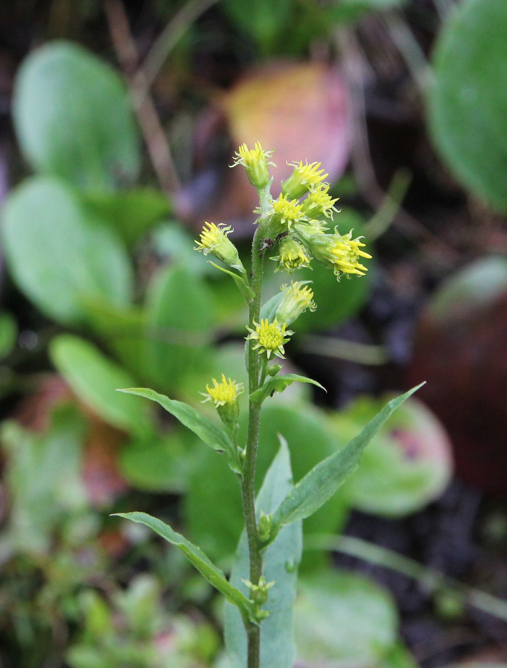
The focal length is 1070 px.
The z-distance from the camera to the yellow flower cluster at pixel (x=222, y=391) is 0.21 m.
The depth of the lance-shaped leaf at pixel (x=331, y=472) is 0.21 m.
